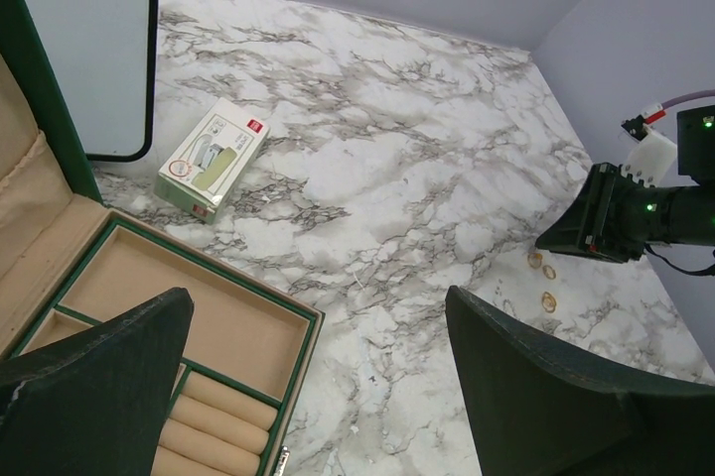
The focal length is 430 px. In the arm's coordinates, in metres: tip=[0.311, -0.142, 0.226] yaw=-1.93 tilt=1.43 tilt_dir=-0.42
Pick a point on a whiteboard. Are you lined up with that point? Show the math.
Whiteboard: pixel (95, 32)
Going straight down, the gripper lands at: (217, 390)
Error right in the picture ≈ -0.124 m
Error up in the picture ≈ 0.212 m
Picture right, in the arm's axes = (cos(yaw), sin(yaw)) = (cos(-1.93), sin(-1.93)) = (-0.352, -0.936)
Picture up, in the arm's axes = (-sin(yaw), cos(yaw)) = (0.936, -0.352)
Move = error right × picture right + error up × picture up = -0.124 × (-0.352, -0.936) + 0.212 × (0.936, -0.352) = (0.242, 0.041) m
Target = tip + move = (0.311, -0.142) + (0.242, 0.041) = (0.553, -0.101) m
Distance to move = √(0.242² + 0.041²) = 0.245 m
Lined up (within 0.02 m)? 0.245 ≥ 0.02, so no
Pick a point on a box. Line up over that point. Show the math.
Box: pixel (201, 173)
Going straight down, the gripper lands at: (217, 390)
Error right in the picture ≈ -0.035 m
Error up in the picture ≈ 0.173 m
Picture right, in the arm's axes = (cos(yaw), sin(yaw)) = (cos(-1.93), sin(-1.93)) = (-0.352, -0.936)
Picture up, in the arm's axes = (-sin(yaw), cos(yaw)) = (0.936, -0.352)
Move = error right × picture right + error up × picture up = -0.035 × (-0.352, -0.936) + 0.173 × (0.936, -0.352) = (0.174, -0.028) m
Target = tip + move = (0.311, -0.142) + (0.174, -0.028) = (0.485, -0.170) m
Distance to move = √(0.174² + (-0.028)²) = 0.176 m
Lined up already (within 0.02 m)? 0.176 ≥ 0.02, so no
